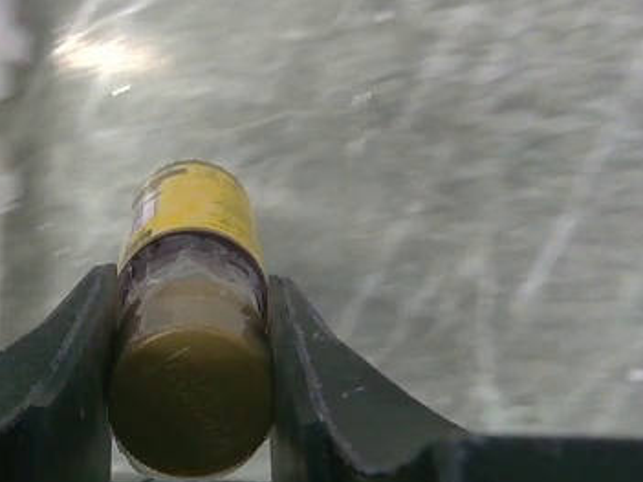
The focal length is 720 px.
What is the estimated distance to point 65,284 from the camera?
36.3cm

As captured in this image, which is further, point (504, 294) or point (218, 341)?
point (504, 294)

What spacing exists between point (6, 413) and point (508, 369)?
1.207ft

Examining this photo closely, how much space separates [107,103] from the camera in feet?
1.17

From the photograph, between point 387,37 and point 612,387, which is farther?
point 612,387

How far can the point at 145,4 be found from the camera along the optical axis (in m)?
0.35

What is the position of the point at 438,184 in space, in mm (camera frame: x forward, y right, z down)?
(395, 62, -31)

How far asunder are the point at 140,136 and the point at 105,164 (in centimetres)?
2.3

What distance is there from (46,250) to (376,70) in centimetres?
19.7

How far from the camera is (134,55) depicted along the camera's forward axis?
35.7 centimetres

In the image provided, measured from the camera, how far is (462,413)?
0.41 m

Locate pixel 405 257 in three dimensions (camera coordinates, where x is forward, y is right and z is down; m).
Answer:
(0.395, 0.044, 0.008)

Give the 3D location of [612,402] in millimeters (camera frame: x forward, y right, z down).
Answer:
(427, 161, 90)

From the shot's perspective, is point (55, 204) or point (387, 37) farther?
point (387, 37)

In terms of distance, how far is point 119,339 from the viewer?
117 mm

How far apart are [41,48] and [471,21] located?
227 millimetres

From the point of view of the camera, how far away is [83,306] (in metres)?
0.12

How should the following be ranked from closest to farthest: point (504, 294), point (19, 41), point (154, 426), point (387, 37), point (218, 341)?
point (154, 426) → point (218, 341) → point (19, 41) → point (387, 37) → point (504, 294)

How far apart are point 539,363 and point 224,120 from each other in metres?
0.22

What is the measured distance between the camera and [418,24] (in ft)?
1.26

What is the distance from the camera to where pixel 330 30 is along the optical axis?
375 mm

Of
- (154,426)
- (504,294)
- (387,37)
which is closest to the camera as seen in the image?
(154,426)

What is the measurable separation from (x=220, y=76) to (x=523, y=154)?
169 mm
